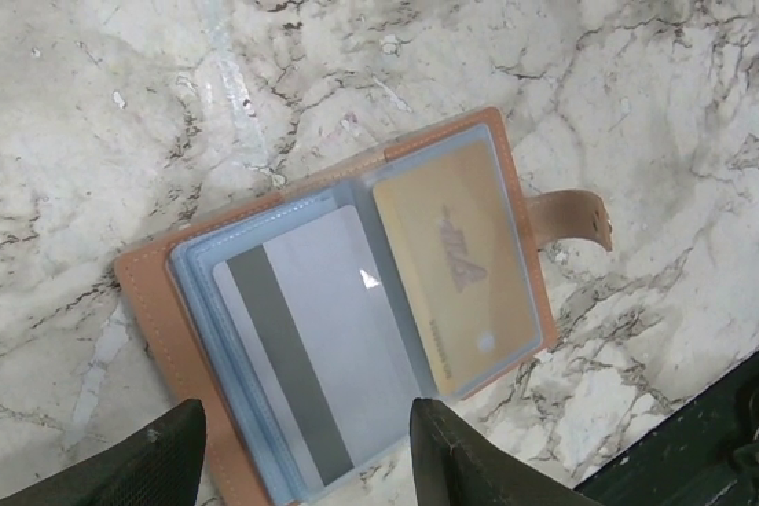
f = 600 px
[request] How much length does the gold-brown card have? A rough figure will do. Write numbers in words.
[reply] nine centimetres
